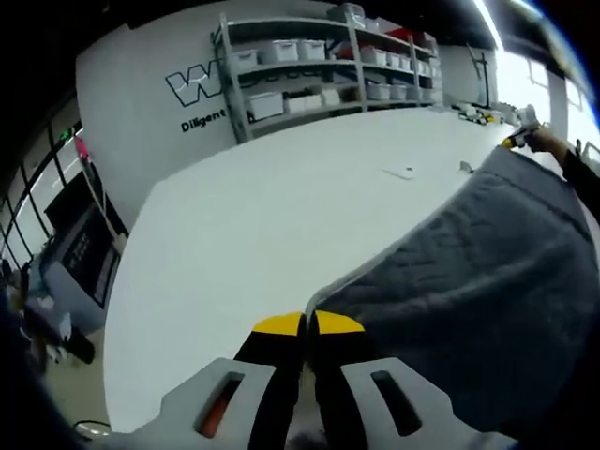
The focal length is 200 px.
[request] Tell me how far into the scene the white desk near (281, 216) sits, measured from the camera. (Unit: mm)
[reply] 232 millimetres
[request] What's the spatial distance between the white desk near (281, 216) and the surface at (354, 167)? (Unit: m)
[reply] 0.159 metres
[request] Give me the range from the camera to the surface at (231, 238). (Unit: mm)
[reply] 215 millimetres
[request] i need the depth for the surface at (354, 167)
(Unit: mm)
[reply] 310 millimetres
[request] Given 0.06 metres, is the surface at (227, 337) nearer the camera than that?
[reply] no
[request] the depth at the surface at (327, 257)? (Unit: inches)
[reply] 6.6 inches
